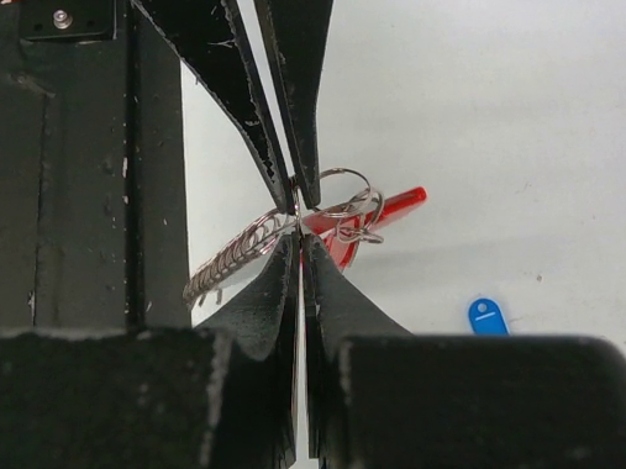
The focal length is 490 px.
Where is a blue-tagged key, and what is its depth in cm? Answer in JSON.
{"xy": [485, 315], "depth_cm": 32.8}
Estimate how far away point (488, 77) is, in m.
0.39
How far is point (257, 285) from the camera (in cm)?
10.2
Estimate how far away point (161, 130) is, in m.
0.36
